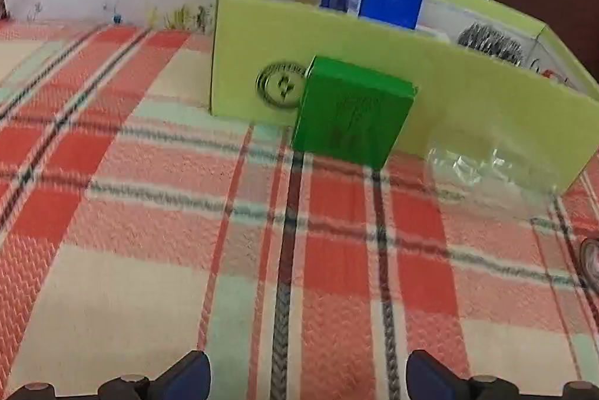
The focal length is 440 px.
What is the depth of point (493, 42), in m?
0.25
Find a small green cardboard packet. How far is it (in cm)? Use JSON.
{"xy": [351, 114], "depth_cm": 24.4}
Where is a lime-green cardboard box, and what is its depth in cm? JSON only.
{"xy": [544, 117], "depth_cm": 24.8}
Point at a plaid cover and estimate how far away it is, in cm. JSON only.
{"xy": [50, 212], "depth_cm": 20.0}
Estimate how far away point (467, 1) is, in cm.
33.0
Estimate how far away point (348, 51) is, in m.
0.23
